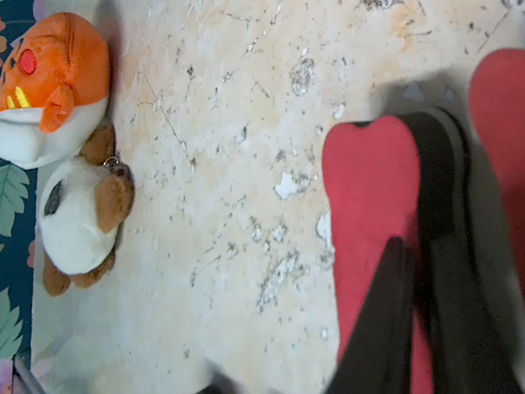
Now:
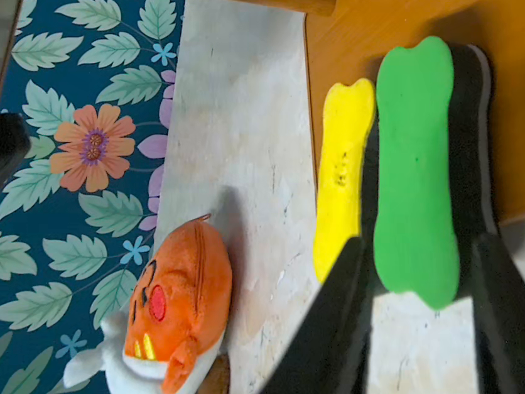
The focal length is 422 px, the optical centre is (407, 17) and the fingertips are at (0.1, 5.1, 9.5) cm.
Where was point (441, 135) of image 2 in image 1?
out of view
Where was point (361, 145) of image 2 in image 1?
out of view
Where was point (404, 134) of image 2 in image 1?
out of view
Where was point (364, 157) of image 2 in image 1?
out of view
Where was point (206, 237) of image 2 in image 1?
[77, 18]
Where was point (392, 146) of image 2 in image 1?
out of view
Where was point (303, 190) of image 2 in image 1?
out of view
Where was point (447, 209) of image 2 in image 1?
out of view
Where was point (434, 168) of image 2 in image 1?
out of view
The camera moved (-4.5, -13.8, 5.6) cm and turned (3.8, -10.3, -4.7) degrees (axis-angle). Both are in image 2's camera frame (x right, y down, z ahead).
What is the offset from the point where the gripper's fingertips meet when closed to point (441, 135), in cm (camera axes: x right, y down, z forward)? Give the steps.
Match in image 1: out of view, so can't triangulate
Depth ≈ 12.5 cm
Right of the camera ≈ 1.0 cm
Down from the camera ≈ 3.3 cm
Offset = (right, down, depth) - fingertips = (1.0, 3.3, 12.5) - (0.1, 5.1, 9.5) = (0.9, -1.8, 3.0) cm
Is that point where the fingertips would close? no
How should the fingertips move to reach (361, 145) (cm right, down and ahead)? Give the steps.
Match in image 1: out of view, so can't triangulate
Depth ≈ 15.4 cm
Right of the camera ≈ -1.7 cm
Down from the camera ≈ 4.4 cm
Offset = (right, down, depth) - fingertips = (-1.7, 4.4, 15.4) - (0.1, 5.1, 9.5) = (-1.8, -0.7, 5.9) cm
Is that point where the fingertips would close? no
